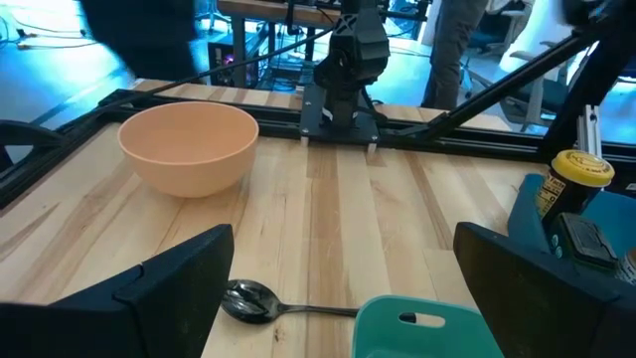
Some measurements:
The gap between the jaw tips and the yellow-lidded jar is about 31.3 centimetres.
